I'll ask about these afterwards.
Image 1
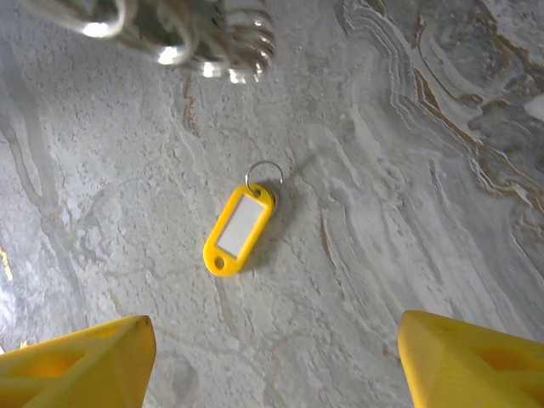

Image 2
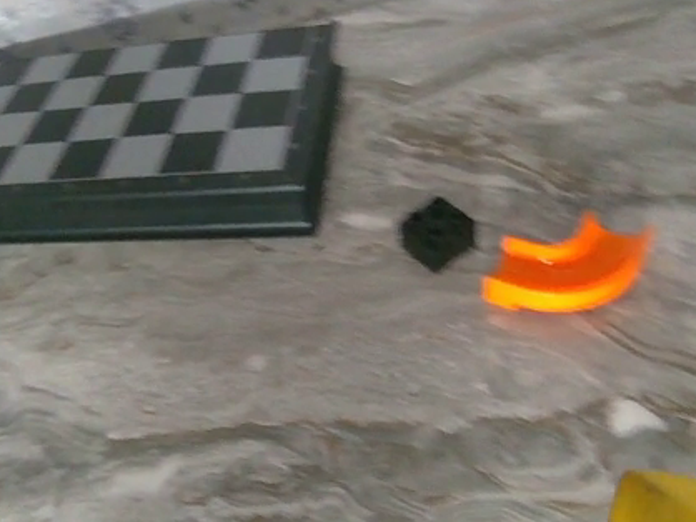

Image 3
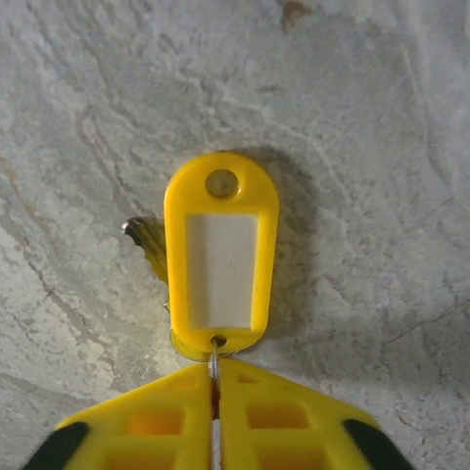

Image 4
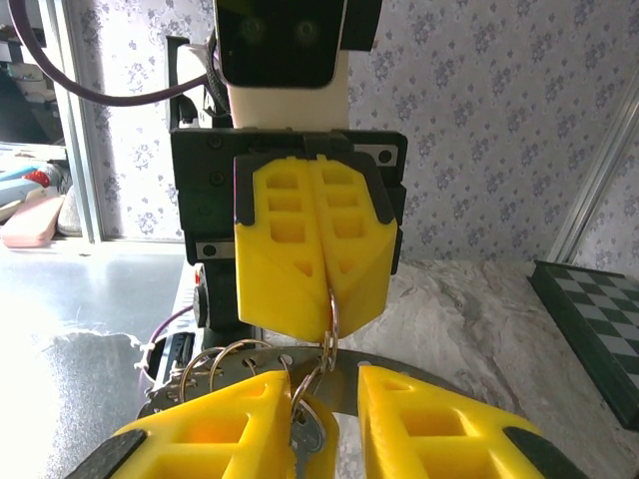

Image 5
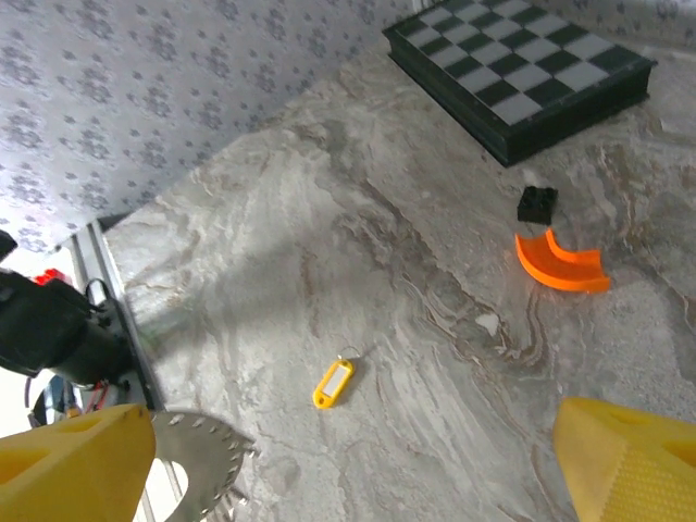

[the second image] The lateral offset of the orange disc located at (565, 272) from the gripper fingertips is 6 inches to the right.
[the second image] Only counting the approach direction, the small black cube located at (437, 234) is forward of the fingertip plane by 10 inches.
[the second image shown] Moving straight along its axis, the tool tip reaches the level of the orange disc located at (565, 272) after 9 inches.
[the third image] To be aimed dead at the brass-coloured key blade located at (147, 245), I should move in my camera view up.
